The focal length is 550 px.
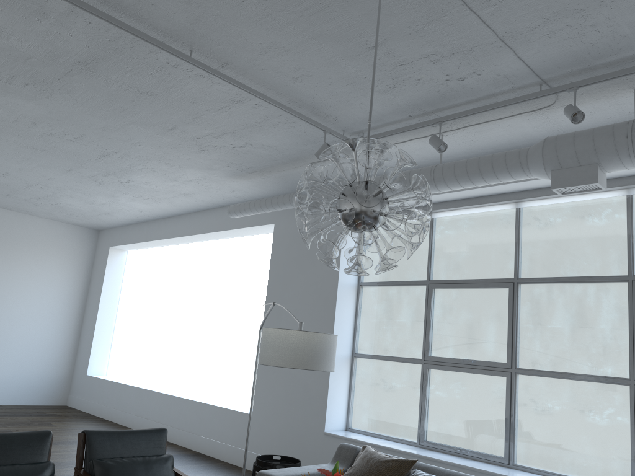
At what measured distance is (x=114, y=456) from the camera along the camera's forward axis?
12.4 ft

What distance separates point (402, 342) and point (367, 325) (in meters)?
1.34

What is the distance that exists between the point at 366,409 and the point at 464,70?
12.4m

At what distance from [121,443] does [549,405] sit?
1600 cm

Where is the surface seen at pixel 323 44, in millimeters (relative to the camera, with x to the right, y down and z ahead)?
(37, -1198, 3411)

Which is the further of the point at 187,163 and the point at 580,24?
the point at 187,163

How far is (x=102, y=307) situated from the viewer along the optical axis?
32.3 feet

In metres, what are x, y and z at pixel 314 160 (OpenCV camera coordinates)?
(-0.03, -0.77, 5.49)

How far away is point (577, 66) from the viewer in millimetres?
3368

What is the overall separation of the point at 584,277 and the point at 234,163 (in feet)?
11.5

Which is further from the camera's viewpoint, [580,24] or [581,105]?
[581,105]

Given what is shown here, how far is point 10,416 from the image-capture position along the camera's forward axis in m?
8.14

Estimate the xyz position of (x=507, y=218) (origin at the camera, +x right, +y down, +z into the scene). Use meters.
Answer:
(6.42, -0.66, 18.58)

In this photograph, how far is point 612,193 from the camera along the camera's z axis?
438 cm

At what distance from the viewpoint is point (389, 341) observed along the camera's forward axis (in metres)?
15.7

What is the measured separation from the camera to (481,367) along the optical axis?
4870 millimetres

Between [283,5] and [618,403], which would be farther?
[618,403]

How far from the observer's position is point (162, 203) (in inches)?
310

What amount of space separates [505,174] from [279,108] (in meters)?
1.75

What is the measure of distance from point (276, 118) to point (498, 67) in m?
1.85

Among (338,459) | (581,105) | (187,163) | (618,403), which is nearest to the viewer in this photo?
(581,105)

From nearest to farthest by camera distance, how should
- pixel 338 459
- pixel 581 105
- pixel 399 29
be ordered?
pixel 399 29
pixel 581 105
pixel 338 459

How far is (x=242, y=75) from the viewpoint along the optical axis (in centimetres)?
390
